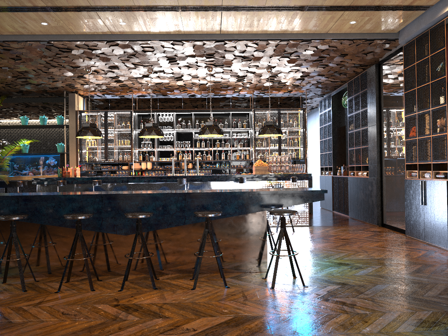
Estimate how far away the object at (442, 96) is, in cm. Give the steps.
Edge pixels: (441, 87), (442, 103)
Actual size ≈ 26.9 cm
Size in pixels = sqrt((442 - 441)^2 + (103 - 87)^2) = 16 px
Focal length ≈ 390 px
Distance from the camera = focal length * actual size / size in pixels = 390 * 26.9 / 16 = 655.7 cm
